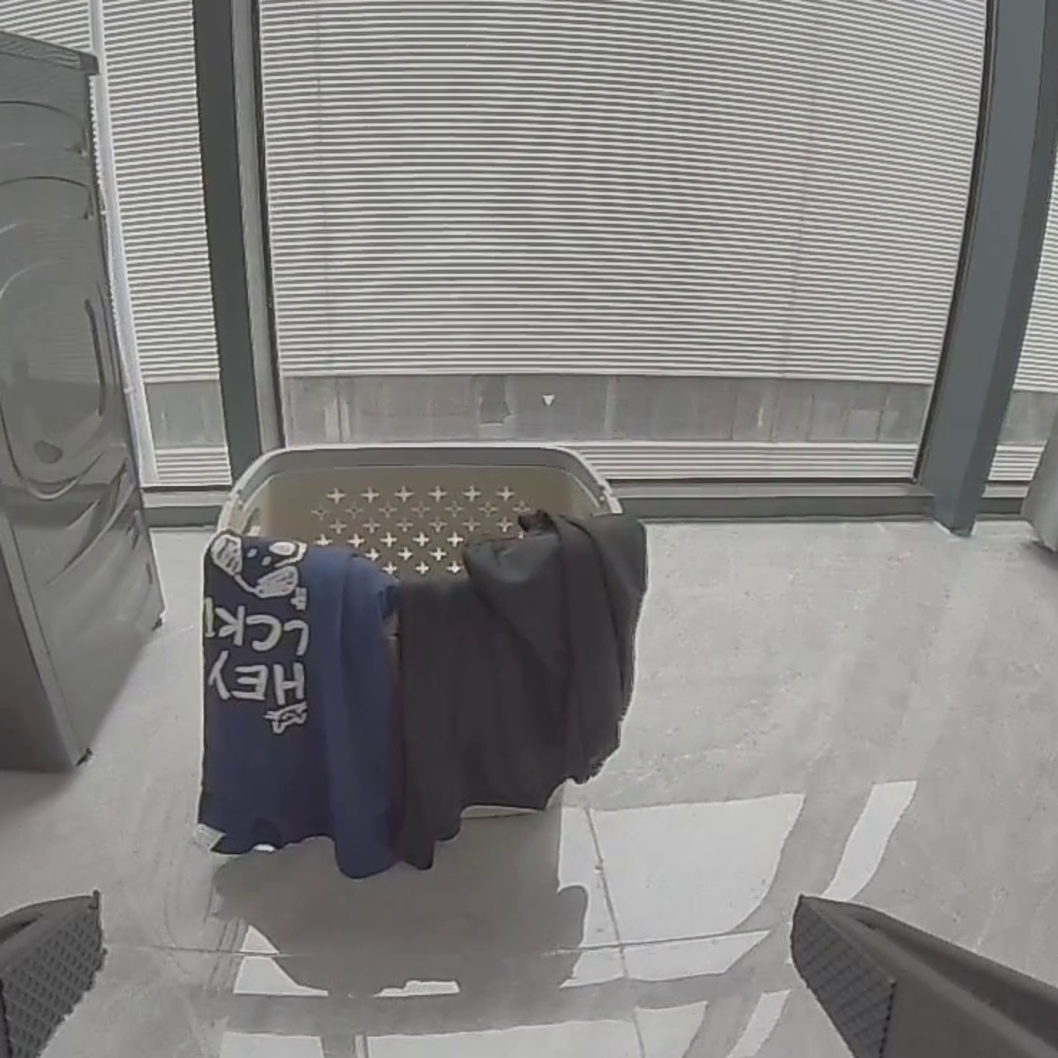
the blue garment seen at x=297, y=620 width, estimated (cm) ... 17.9
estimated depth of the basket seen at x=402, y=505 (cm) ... 88.8
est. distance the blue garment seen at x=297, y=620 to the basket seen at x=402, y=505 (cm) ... 28.8
